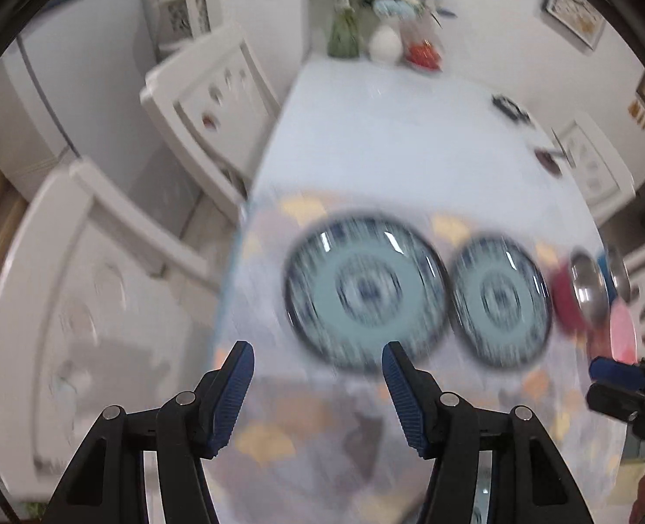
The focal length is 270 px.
Find a larger-looking plate. Give the pixel, then the depth in centimetres.

<364, 292>, 29.2 cm

Locate the tabletop and estimate the distance from the camera (centimetres).

<406, 131>, 45.6 cm

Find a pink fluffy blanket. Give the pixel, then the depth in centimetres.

The camera can't see the pink fluffy blanket from here.

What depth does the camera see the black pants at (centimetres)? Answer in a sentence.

I can't tell, because I don't see any black pants.

